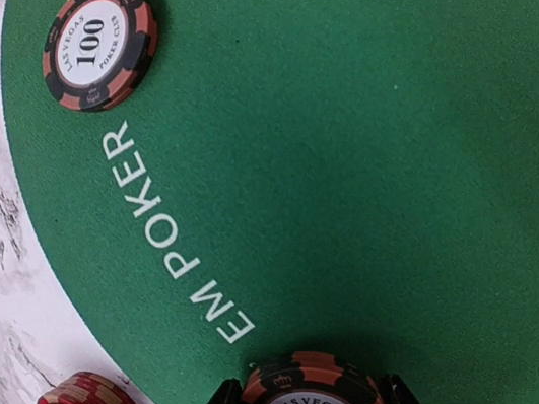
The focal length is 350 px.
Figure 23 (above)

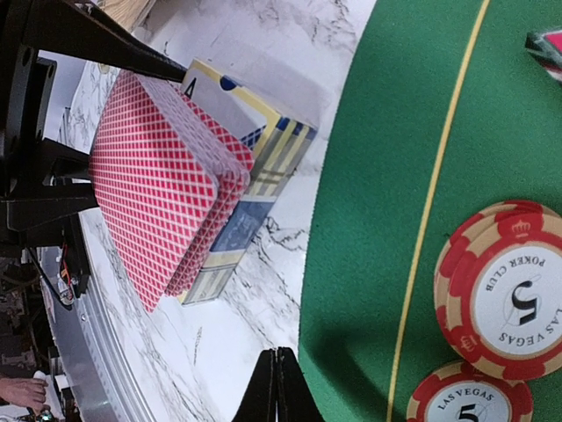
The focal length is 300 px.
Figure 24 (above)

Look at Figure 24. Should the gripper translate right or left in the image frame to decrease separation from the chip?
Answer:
right
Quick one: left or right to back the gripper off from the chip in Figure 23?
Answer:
right
